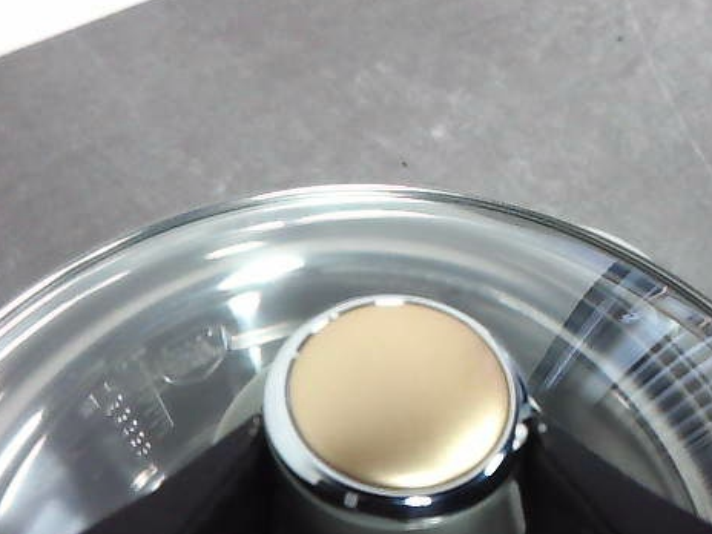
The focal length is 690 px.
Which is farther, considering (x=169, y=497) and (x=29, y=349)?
(x=29, y=349)

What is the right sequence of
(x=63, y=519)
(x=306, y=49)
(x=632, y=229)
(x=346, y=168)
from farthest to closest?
(x=306, y=49), (x=346, y=168), (x=632, y=229), (x=63, y=519)

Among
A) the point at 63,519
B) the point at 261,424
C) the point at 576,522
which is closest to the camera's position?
the point at 576,522

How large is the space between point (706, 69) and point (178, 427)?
49.2 cm

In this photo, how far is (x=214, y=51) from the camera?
0.551 metres

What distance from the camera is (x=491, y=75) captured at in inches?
20.47

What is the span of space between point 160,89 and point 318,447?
46.9 cm

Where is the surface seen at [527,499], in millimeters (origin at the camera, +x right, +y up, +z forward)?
(28, -38, 113)

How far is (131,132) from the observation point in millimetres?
492

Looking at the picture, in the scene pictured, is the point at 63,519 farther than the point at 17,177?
No

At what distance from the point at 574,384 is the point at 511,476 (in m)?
0.075

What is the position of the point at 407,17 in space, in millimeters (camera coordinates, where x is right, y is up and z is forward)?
(42, 203, 572)

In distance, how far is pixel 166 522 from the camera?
88 millimetres

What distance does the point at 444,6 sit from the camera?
580mm

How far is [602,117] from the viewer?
487 millimetres

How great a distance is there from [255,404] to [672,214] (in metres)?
0.372

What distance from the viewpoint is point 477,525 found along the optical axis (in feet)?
0.341

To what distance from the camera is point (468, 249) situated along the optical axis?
187mm

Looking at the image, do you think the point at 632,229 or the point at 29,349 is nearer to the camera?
the point at 29,349

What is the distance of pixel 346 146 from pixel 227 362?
312mm

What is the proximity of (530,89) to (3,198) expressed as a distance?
363 mm

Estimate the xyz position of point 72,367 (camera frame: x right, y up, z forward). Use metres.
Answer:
(-0.069, -0.025, 0.174)

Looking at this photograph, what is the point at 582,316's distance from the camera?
0.176 meters
